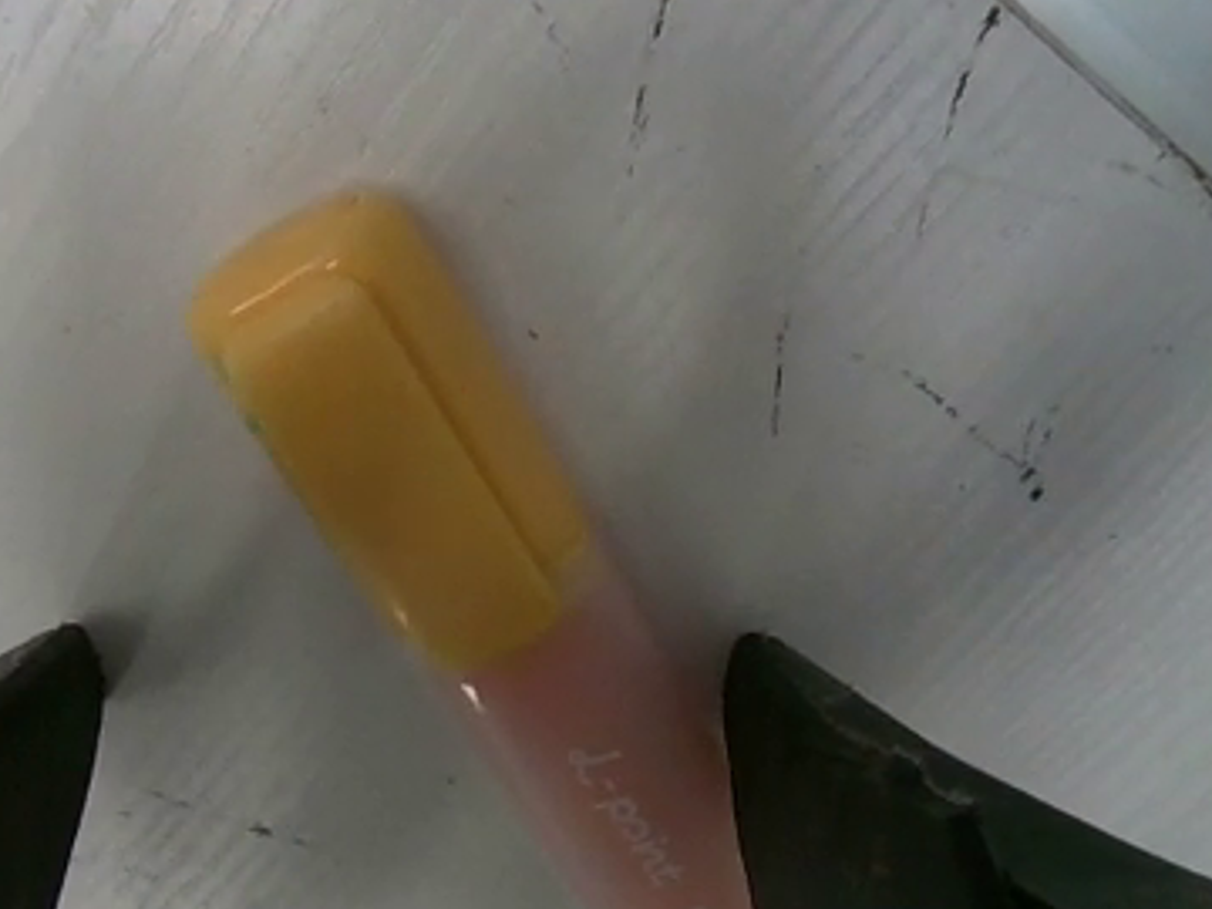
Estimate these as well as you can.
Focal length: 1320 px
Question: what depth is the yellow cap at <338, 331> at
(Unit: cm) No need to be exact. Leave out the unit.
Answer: 12

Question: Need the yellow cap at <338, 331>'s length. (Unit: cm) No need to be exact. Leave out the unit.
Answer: 5

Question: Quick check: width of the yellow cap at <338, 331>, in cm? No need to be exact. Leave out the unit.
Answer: 2

